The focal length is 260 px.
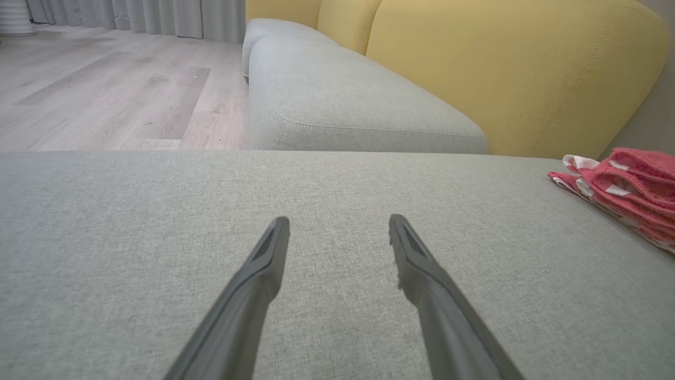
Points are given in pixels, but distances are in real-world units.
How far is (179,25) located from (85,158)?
3.60m

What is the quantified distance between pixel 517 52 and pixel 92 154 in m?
0.85

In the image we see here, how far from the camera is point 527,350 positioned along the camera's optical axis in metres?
0.14

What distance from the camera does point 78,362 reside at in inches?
3.97

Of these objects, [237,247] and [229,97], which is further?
[229,97]

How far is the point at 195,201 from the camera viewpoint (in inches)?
7.64

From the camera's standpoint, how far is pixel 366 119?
0.53 m

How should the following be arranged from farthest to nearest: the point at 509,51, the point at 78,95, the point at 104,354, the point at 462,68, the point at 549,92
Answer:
the point at 78,95, the point at 462,68, the point at 509,51, the point at 549,92, the point at 104,354

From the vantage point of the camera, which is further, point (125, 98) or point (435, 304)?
point (125, 98)

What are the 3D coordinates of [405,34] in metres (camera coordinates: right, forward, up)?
(0.291, 1.076, 0.707)

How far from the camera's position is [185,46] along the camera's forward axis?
8.137 ft

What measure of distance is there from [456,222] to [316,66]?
708mm

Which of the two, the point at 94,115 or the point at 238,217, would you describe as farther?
the point at 94,115

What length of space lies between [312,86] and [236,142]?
1.977ft

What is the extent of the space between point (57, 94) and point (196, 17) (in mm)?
2320

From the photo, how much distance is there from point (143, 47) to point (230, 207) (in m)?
2.87

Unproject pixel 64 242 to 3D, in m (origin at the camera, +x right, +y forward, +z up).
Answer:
(-0.165, 0.147, -0.025)

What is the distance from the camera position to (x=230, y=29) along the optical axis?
3.00 metres

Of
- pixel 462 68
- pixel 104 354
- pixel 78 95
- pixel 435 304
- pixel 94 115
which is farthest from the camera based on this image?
pixel 78 95

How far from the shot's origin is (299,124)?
49.1cm

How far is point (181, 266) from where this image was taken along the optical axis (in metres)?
0.15

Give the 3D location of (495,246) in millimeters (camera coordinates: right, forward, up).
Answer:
(125, 202, -36)

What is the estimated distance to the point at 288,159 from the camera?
285 millimetres
